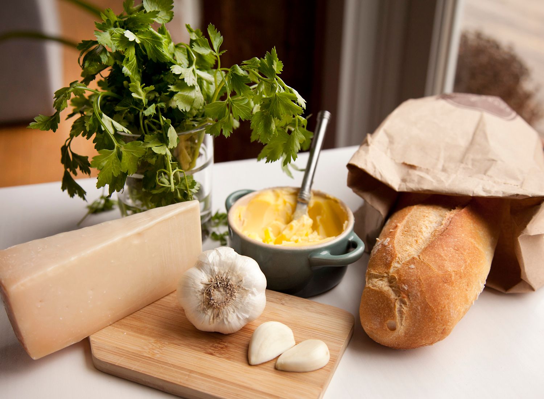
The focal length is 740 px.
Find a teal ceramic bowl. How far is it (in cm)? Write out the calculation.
Pixel: (297, 259)
Edge pixels: (228, 234), (346, 269)
Size in the image = √((346 - 228)² + (269 - 234)²) = 123 px
Real size ≈ 9.4 cm
Distance = focal length × real size / size in the image = 740 × 9.4 / 123 = 56.6 cm
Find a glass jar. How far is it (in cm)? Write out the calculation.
Pixel: (188, 161)
Edge pixels: (119, 205), (212, 152)
Size in the image = √((212 - 119)² + (205 - 152)²) = 107 px
Real size ≈ 8.9 cm
Distance = focal length × real size / size in the image = 740 × 8.9 / 107 = 61.6 cm
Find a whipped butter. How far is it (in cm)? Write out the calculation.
Pixel: (281, 222)
Edge pixels: (234, 216), (346, 221)
Size in the image = √((346 - 234)² + (221 - 216)²) = 112 px
Real size ≈ 9.2 cm
Distance = focal length × real size / size in the image = 740 × 9.2 / 112 = 60.8 cm
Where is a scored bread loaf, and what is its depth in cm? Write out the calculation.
Pixel: (428, 268)
Edge pixels: (378, 342), (475, 198)
Size in the image = √((475 - 378)² + (342 - 198)²) = 174 px
Real size ≈ 12.4 cm
Distance = focal length × real size / size in the image = 740 × 12.4 / 174 = 52.7 cm
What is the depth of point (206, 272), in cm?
53.2
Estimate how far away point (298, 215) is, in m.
0.614
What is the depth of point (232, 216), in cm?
59.8
